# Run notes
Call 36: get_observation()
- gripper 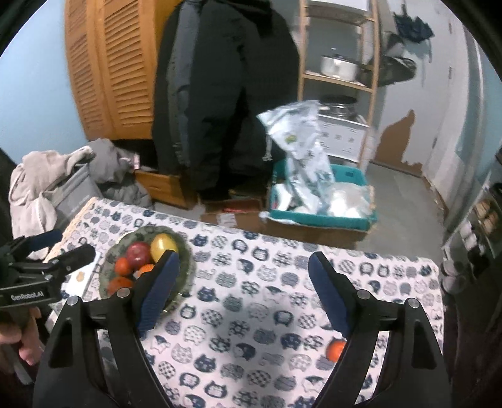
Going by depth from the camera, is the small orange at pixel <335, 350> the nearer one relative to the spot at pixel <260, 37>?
Yep

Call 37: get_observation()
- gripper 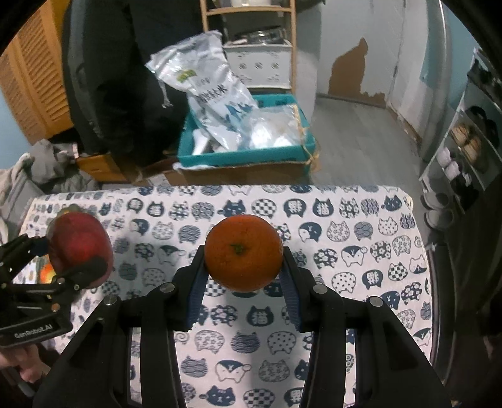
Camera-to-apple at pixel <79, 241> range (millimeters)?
109 mm

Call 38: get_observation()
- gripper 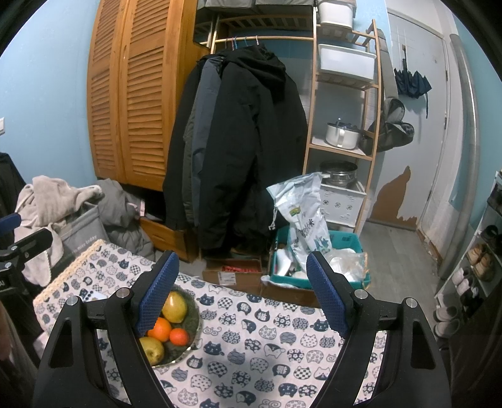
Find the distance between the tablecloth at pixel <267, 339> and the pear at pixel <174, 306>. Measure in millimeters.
228 mm

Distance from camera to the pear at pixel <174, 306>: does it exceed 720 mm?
Nope

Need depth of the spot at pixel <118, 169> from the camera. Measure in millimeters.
887 mm

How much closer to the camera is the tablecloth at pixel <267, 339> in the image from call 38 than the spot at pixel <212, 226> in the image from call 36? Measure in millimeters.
109 mm

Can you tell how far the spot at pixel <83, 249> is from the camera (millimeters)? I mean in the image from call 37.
108 mm

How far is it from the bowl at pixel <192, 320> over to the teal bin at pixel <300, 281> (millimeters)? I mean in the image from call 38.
346 mm

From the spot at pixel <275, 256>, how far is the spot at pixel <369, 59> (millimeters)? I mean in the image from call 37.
1697 mm

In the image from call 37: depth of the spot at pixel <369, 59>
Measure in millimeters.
981 mm

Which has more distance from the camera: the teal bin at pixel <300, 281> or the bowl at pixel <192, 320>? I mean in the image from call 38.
The teal bin

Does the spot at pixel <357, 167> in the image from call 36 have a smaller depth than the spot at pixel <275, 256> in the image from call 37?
Nope

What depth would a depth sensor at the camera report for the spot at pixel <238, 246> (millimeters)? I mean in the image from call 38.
1016 mm

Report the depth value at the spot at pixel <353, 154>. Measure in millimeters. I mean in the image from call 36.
701 mm

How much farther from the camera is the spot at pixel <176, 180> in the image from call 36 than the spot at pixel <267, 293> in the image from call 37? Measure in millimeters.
626 mm

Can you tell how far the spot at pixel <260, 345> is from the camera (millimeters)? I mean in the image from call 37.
223 mm

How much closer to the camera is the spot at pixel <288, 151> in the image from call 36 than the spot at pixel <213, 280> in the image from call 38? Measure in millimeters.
268 mm

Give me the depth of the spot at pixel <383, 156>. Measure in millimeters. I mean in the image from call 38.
906 mm

